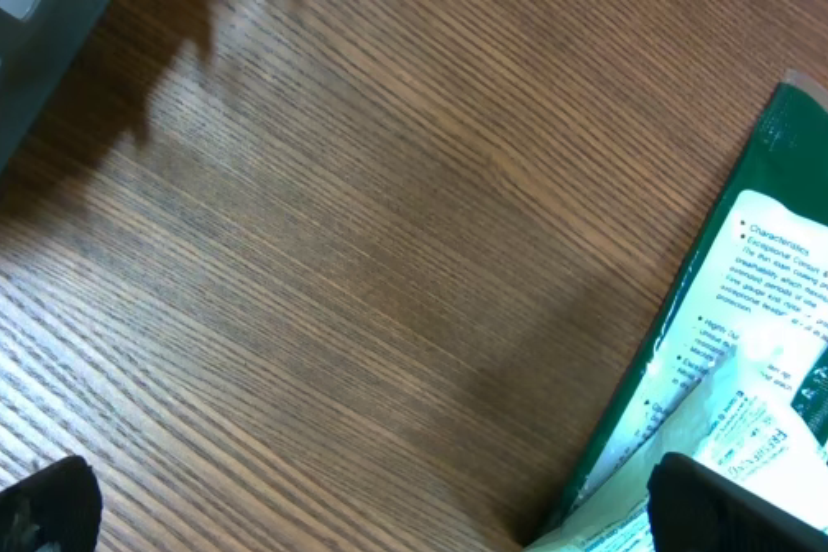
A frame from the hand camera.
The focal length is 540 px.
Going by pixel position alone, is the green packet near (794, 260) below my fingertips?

no

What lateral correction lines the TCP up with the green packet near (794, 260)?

5.5 inches right

